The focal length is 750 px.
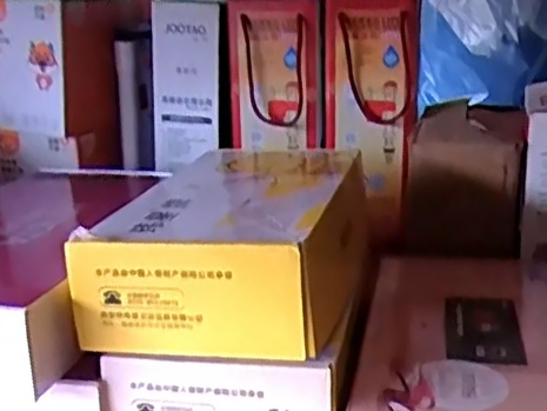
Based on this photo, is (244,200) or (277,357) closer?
(277,357)

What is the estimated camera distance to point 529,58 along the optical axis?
1.883 m

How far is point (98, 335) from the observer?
0.547 meters

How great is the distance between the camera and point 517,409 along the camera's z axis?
1.717ft

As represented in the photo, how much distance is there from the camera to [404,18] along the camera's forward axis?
882mm

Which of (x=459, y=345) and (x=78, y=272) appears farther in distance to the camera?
(x=459, y=345)

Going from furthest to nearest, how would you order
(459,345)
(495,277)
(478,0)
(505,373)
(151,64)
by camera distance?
(478,0)
(151,64)
(495,277)
(459,345)
(505,373)

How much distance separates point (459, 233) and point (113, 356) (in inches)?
18.85

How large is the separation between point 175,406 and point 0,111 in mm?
514

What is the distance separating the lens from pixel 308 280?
0.506 metres

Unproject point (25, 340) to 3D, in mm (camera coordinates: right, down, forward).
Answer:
(-169, 92, 522)

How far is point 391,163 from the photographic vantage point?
958mm

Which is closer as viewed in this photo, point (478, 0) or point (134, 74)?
point (134, 74)

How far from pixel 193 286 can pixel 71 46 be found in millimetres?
416

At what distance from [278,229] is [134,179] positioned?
15.95 inches

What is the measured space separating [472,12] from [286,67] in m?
1.078

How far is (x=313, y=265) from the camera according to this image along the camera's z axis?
52.7cm

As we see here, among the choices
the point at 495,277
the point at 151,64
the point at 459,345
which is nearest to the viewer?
the point at 459,345

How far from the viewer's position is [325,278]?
0.554 metres

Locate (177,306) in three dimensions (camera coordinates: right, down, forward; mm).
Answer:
(-66, 69, 521)

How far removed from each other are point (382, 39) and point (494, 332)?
1.368ft

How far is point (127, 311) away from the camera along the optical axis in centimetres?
53.4

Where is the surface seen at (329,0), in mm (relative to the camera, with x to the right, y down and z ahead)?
(68, -245, 897)
